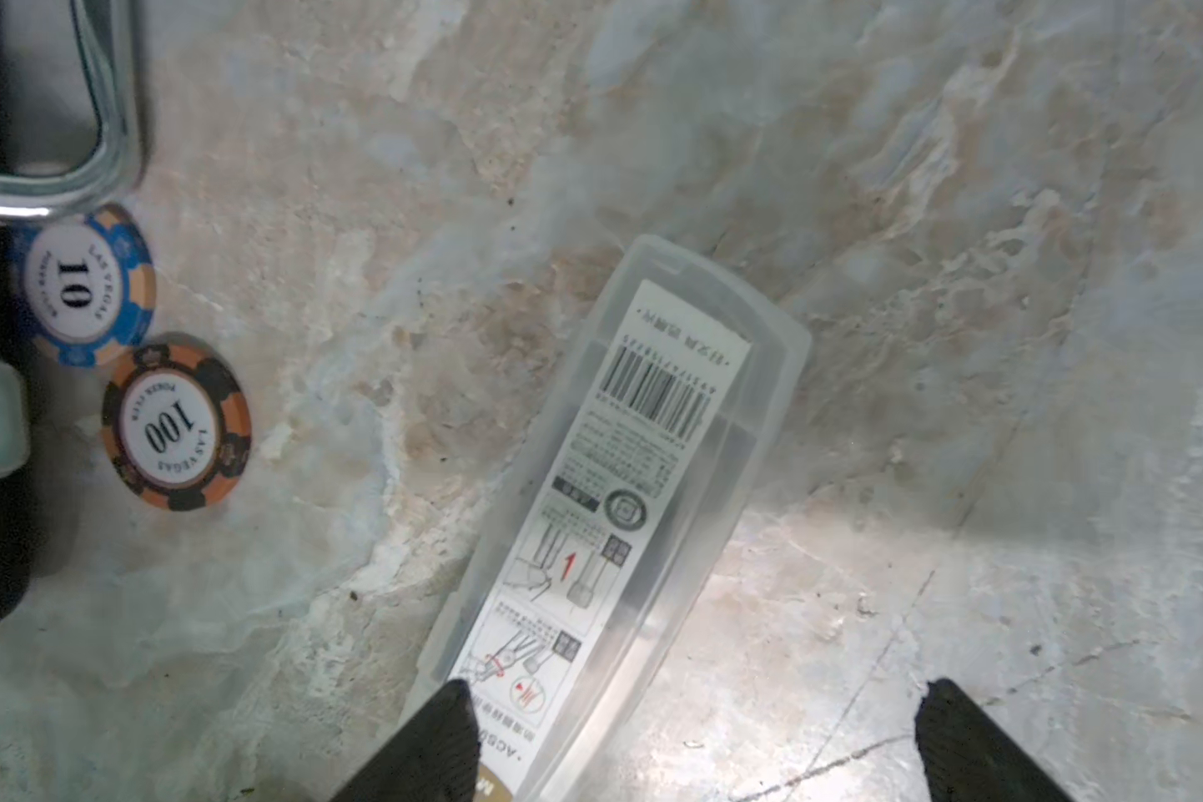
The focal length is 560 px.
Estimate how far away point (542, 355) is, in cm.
13.2
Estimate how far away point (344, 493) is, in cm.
14.1
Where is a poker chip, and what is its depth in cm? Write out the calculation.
Location: (175, 411)
Edges: (176, 340), (176, 510)
Size in pixels = 510 − 340 = 170 px
Physical size ≈ 4.1 cm
Depth = focal length × physical size ÷ size in pixels = 560 × 4.1 ÷ 170 = 13.5 cm
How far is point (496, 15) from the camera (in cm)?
12.8
